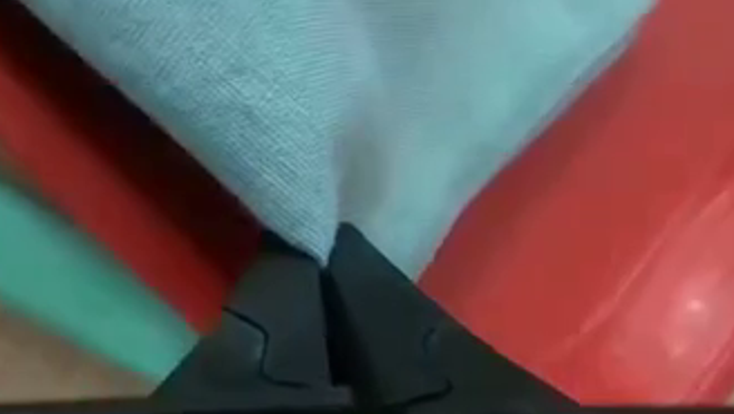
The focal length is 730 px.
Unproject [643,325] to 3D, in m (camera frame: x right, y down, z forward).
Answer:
(0.061, 0.026, 0.175)

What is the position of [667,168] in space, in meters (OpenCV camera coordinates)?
(0.070, -0.010, 0.183)

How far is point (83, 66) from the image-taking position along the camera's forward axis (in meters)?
0.120

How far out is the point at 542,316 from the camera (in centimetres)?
17.1

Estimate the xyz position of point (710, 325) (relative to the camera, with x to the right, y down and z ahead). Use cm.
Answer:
(7.3, 2.5, 17.0)

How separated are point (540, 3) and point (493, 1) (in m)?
0.012

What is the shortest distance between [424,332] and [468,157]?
74 mm

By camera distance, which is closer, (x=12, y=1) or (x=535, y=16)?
(x=12, y=1)

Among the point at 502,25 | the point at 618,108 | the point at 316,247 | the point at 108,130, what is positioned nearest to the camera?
the point at 316,247

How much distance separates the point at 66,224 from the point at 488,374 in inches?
3.16

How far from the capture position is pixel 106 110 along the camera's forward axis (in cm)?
12.1

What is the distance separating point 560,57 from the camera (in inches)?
6.05

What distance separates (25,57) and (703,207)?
0.156 m

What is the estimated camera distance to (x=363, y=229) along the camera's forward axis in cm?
12.6

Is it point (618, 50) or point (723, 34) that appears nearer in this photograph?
point (618, 50)

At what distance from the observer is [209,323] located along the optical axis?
0.121m

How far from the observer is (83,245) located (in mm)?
118

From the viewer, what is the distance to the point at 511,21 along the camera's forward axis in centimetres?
14.8

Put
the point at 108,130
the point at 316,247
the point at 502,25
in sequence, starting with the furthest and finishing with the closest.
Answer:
1. the point at 502,25
2. the point at 108,130
3. the point at 316,247

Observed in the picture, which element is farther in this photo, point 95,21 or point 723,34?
point 723,34

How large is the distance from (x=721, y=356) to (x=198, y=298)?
0.111m

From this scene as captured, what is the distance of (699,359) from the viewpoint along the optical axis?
16.7cm
